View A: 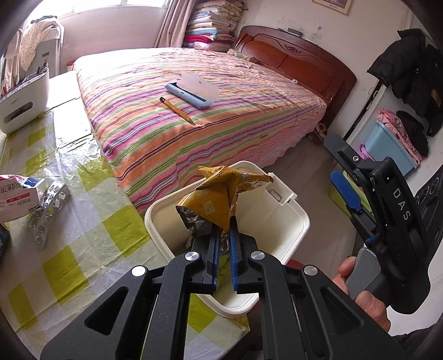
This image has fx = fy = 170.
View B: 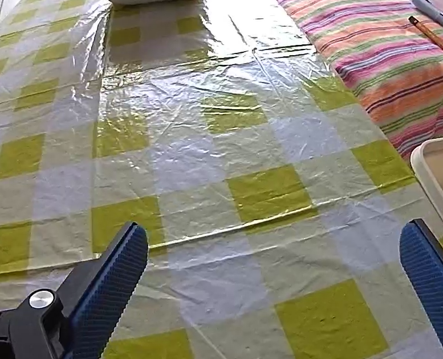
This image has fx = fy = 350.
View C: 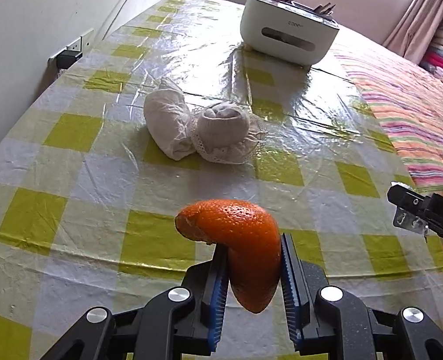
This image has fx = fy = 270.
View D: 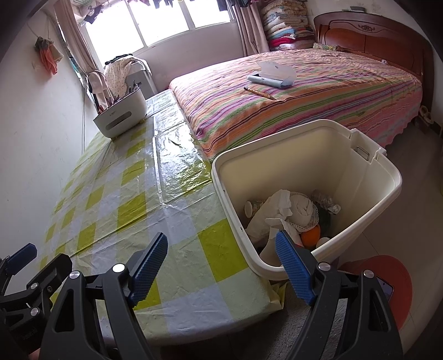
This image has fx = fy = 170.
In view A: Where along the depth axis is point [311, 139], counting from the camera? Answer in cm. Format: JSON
{"estimate_cm": 168.3}
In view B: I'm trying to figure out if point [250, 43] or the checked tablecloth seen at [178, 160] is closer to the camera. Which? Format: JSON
{"estimate": "checked tablecloth seen at [178, 160]"}
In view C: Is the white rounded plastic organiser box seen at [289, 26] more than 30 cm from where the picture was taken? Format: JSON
{"estimate": true}
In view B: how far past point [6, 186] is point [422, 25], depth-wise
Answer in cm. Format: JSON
{"estimate_cm": 14.4}
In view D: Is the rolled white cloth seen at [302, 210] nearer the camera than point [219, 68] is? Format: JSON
{"estimate": true}
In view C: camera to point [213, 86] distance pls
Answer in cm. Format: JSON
{"estimate_cm": 38.2}
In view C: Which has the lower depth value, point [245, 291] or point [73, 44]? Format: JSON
{"estimate": "point [245, 291]"}
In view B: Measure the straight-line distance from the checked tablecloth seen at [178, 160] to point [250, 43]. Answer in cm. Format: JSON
{"estimate_cm": 22.1}
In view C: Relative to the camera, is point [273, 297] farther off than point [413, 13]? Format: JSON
{"estimate": false}
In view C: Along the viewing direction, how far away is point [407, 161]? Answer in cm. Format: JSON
{"estimate_cm": 41.4}
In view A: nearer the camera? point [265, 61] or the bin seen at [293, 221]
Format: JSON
{"estimate": "bin seen at [293, 221]"}
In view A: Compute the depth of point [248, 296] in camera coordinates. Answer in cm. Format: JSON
{"estimate_cm": 16.5}
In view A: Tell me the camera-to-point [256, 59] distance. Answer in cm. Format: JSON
{"estimate_cm": 171.3}
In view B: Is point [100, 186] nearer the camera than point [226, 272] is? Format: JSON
{"estimate": false}
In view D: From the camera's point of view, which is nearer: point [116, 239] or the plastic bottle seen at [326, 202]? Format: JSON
{"estimate": "point [116, 239]"}
